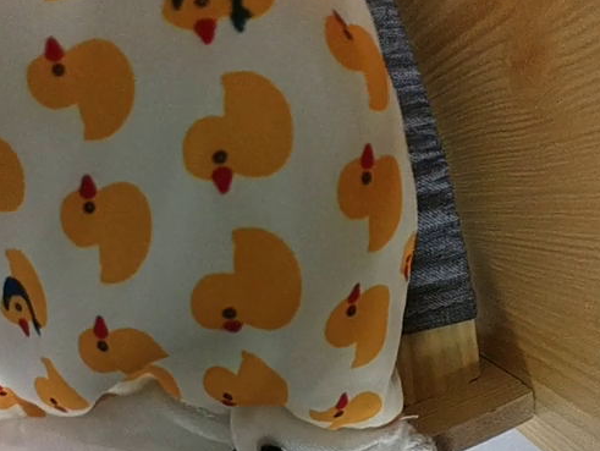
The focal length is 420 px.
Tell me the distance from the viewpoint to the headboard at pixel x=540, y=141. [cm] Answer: 7.7 cm
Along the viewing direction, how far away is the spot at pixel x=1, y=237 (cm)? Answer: 6.0 cm
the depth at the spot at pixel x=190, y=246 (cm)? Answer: 6.2 cm
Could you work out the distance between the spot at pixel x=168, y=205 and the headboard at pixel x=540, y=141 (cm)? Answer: 7.3 cm
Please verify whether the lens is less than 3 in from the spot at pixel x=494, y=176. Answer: nope
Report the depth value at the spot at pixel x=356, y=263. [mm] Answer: 67 mm
